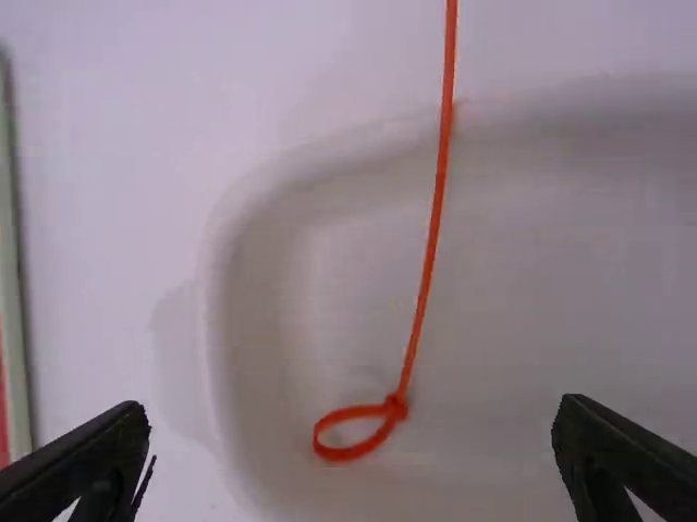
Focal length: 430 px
1. Relative to the gripper, how far over to the left or right is the white bowl near (545, 273)?
7.1 cm right.
